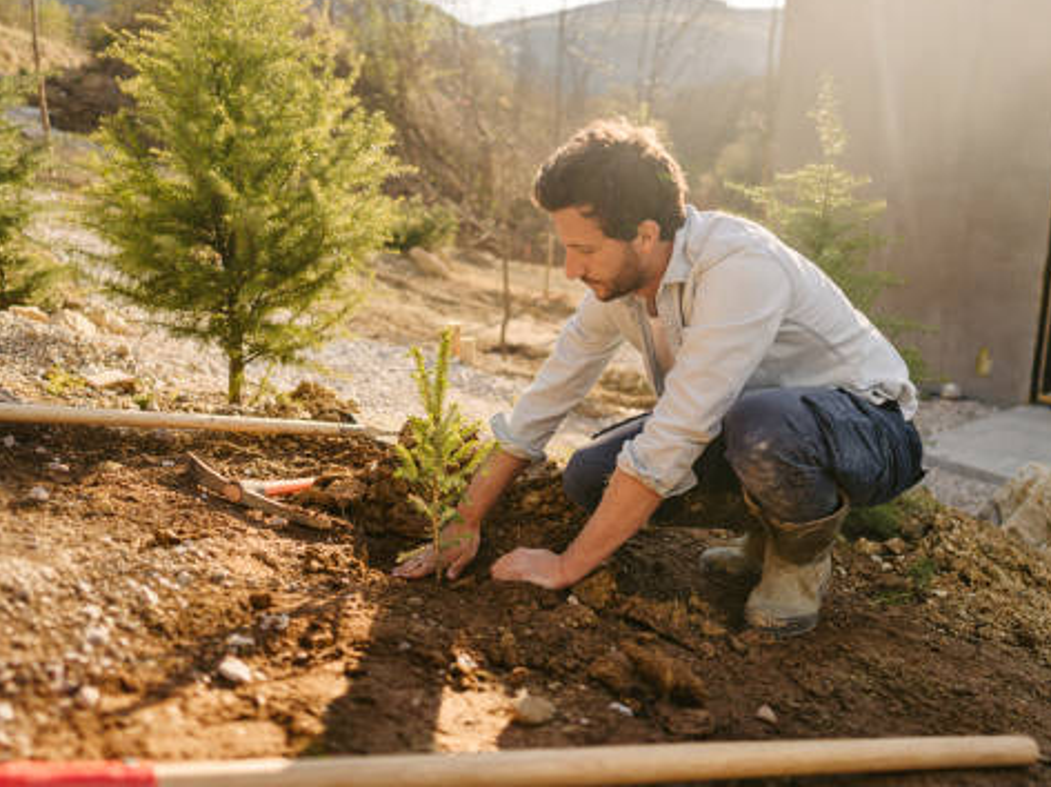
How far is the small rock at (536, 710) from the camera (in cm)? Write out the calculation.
Edges: (511, 710), (556, 710)
True span ≈ 9.7 cm
Apparent span = 556 − 511 = 45 px
Focal length ≈ 830 px
Depth = focal length × true span ÷ apparent span = 830 × 9.7 ÷ 45 = 178.9 cm
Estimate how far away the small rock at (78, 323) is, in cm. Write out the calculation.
Edges: (58, 311), (97, 335)
True span ≈ 29.8 cm
Apparent span = √((97 − 58)² + (335 − 311)²) = 46 px
Depth = focal length × true span ÷ apparent span = 830 × 29.8 ÷ 46 = 537.7 cm
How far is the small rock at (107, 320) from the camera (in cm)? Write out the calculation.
Edges: (83, 312), (132, 329)
True span ≈ 37.9 cm
Apparent span = √((132 − 83)² + (329 − 312)²) = 52 px
Depth = focal length × true span ÷ apparent span = 830 × 37.9 ÷ 52 = 604.9 cm
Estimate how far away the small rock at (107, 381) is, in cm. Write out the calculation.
Edges: (82, 377), (139, 381)
True span ≈ 27.2 cm
Apparent span = √((139 − 82)² + (381 − 377)²) = 57 px
Depth = focal length × true span ÷ apparent span = 830 × 27.2 ÷ 57 = 396.1 cm
